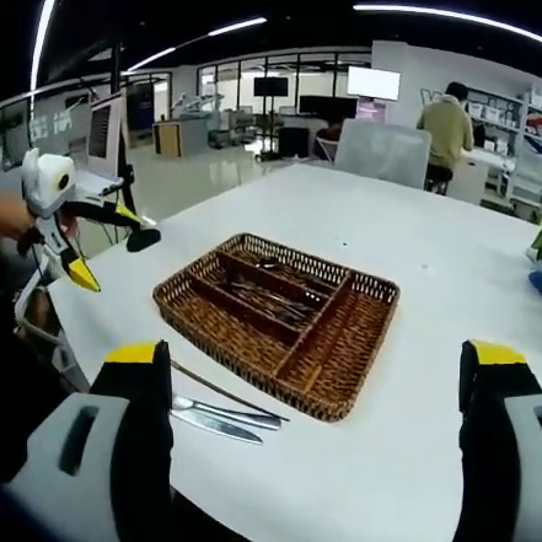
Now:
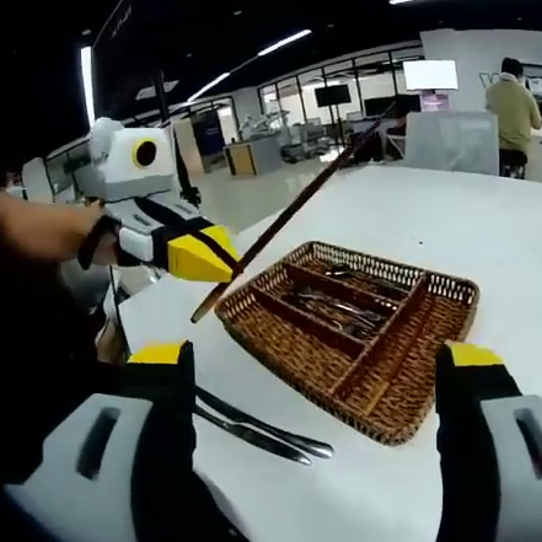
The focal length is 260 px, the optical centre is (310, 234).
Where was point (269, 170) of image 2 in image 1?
[194, 153]
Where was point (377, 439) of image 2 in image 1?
[318, 416]
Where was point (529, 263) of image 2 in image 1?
[444, 272]
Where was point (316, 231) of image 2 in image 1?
[243, 222]
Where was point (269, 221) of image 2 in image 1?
[199, 208]
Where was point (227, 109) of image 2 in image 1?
[164, 85]
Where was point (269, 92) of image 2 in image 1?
[208, 74]
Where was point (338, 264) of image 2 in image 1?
[267, 257]
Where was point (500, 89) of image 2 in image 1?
[440, 109]
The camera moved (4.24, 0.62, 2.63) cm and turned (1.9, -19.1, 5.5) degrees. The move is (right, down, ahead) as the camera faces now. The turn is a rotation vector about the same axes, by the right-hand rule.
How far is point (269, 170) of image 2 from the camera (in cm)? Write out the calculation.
In image 1: (194, 153)
Lens distortion: too large to triangulate
Estimated depth ≈ 523.5 cm
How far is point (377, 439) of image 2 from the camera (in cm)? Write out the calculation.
In image 1: (318, 416)
Lens distortion: too large to triangulate
Estimated depth ≈ 19.9 cm
